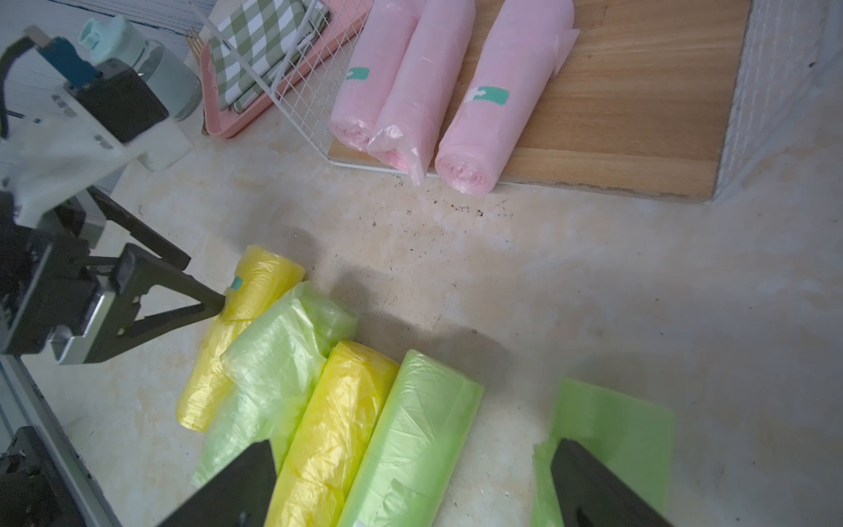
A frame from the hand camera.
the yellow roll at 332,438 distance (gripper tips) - 0.10m
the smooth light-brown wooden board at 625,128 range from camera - 0.19m
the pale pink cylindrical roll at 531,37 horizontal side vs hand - right
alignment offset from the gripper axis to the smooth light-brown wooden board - right 0.13m and up 0.08m
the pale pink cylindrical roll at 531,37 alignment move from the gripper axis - right 0.07m and up 0.13m
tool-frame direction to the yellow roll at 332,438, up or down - down
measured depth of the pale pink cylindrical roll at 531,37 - 0.19m
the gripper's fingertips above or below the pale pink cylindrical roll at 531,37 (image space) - below
